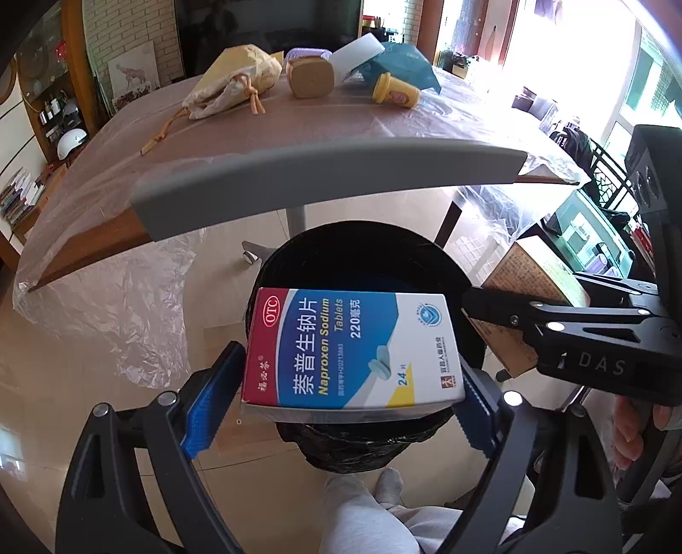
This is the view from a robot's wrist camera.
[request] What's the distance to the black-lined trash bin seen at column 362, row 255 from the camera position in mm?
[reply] 304mm.
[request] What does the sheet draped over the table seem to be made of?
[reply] It seems to be made of thin, clear plastic.
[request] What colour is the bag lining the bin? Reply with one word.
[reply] Black
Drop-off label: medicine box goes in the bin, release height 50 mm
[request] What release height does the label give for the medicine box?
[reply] 50 mm
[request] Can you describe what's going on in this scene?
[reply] A black gripper is holding a medicine box over a bin lined with a black bag, while another gripper on the right holds a brown box. Behind them is a wooden table covered in clear plastic, with a drawstring pouch and several small containers on it. The room has a shiny tiled floor, a dark screen at the back and bright windows on the right.
